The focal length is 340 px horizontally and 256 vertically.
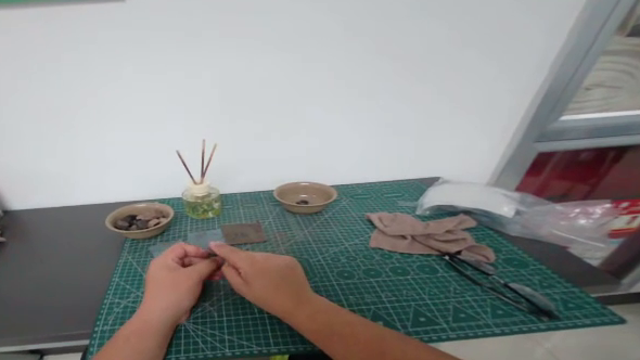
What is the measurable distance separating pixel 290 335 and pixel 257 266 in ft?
0.372

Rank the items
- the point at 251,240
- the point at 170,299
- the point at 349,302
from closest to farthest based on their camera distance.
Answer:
1. the point at 170,299
2. the point at 349,302
3. the point at 251,240

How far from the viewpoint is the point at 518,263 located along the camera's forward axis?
1.738 ft

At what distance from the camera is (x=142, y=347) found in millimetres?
265

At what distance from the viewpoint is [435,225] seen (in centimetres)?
57.9

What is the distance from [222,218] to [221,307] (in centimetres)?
24.6

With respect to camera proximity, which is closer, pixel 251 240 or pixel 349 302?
pixel 349 302

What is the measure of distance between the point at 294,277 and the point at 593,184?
72.36 inches

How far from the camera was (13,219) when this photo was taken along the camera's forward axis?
55.5cm

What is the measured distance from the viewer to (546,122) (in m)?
0.801

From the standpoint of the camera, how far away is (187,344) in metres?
0.322

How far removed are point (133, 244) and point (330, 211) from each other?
35.7 centimetres

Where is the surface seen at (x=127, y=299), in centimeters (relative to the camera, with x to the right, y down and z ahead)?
(-24.5, 20.4, 37.1)

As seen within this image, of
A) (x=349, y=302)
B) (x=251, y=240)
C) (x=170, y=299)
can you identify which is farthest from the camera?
(x=251, y=240)

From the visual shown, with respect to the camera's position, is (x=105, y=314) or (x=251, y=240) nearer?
(x=105, y=314)

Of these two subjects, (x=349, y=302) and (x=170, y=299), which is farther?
(x=349, y=302)

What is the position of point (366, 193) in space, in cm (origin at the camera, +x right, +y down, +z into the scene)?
(8.9, 4.0, 73.3)

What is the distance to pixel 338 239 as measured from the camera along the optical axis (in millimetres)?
553

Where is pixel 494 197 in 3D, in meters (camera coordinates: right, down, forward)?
(0.278, 0.045, 0.657)

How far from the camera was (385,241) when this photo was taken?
54.7 centimetres

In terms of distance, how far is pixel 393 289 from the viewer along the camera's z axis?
44.9cm

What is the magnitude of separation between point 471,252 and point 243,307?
33.5 cm

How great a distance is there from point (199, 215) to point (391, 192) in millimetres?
389
